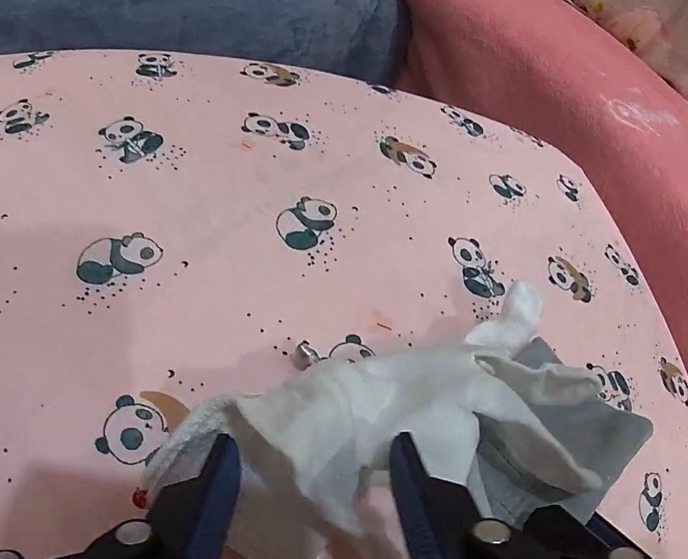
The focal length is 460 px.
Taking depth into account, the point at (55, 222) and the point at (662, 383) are 32.5 cm apart.
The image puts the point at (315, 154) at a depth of 22.6 cm.
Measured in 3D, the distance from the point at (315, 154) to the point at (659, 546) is 26.4 cm.
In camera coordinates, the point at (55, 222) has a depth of 15.7 cm.
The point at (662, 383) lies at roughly 22.6 cm from the camera.
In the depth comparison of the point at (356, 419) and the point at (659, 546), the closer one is the point at (356, 419).
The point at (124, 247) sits 16.0 cm from the camera.
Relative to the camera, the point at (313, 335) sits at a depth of 16.5 cm.
